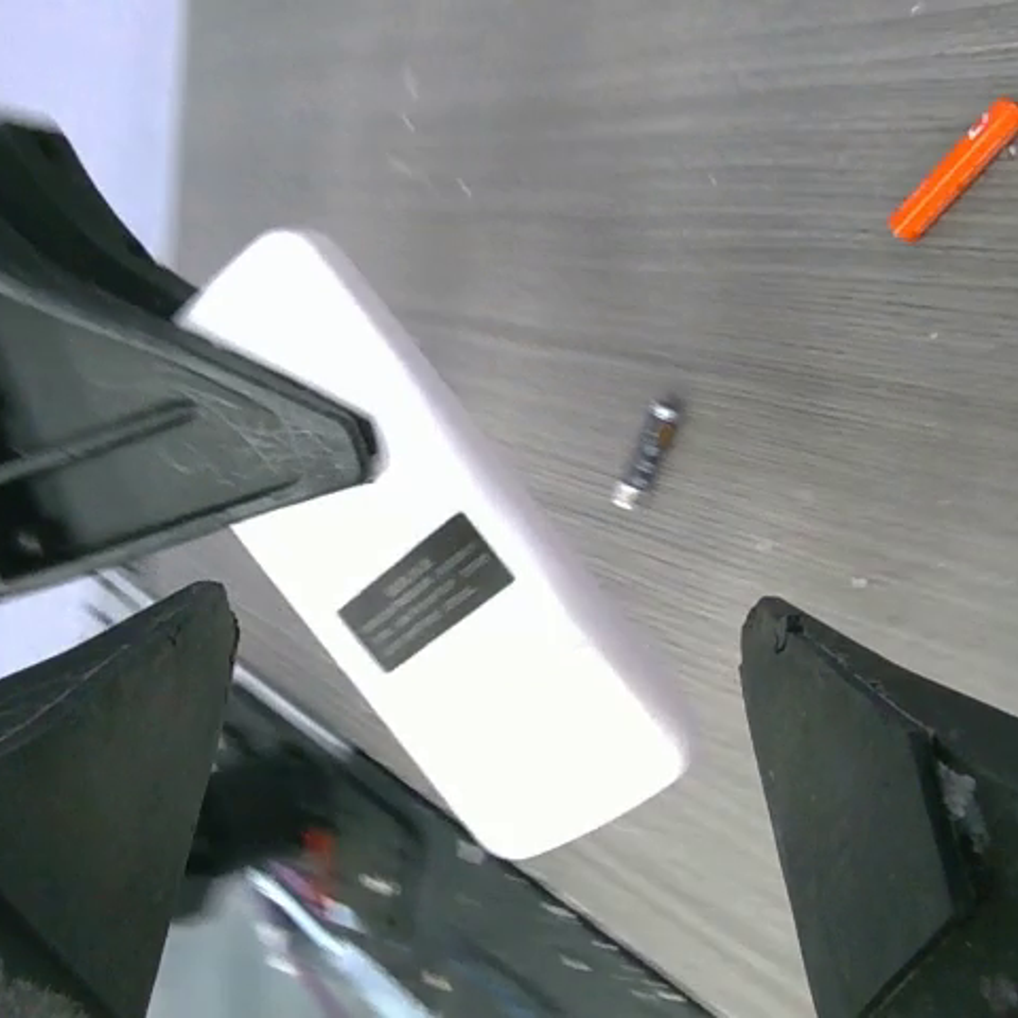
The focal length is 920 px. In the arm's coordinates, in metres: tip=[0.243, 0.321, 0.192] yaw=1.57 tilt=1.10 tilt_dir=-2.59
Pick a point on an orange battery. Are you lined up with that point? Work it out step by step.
Orange battery: at (993, 132)
Spot straight below the gripper: (921, 559)
Error right in the image ≈ 0.024 m
Error up in the image ≈ 0.117 m
Image right, in the arm's axes = (cos(yaw), sin(yaw)) = (cos(1.57), sin(1.57)) = (0.001, 1.000)
Image up, in the arm's axes = (-sin(yaw), cos(yaw)) = (-1.000, 0.001)
Move = error right · image right + error up · image up = 0.024 · (0.001, 1.000) + 0.117 · (-1.000, 0.001) = (-0.117, 0.024) m
Goal = tip + move = (0.243, 0.321) + (-0.117, 0.024) = (0.126, 0.345) m
Length of the move = √((-0.117)² + 0.024²) = 0.119 m
Lined up (within 0.02 m)? 0.119 ≥ 0.02, so no
